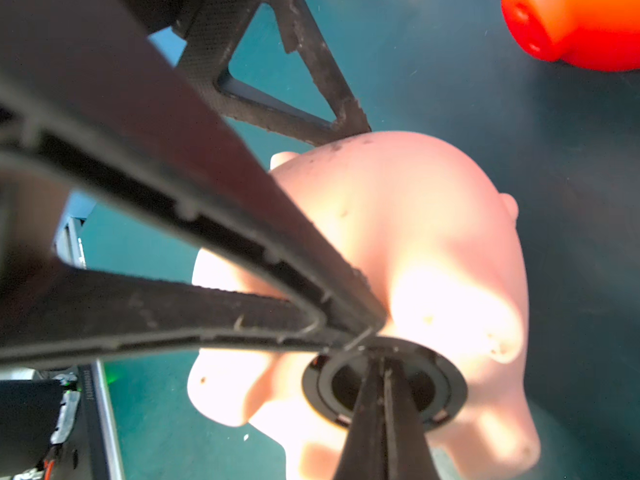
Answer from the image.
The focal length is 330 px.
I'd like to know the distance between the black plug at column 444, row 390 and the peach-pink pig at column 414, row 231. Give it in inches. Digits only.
1.7
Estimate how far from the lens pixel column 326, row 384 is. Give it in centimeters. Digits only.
9.8
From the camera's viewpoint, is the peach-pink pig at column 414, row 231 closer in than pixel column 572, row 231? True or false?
True
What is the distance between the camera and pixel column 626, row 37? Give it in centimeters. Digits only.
11.0
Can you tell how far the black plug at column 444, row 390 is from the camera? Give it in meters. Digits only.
0.090
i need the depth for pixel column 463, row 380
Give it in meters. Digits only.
0.088
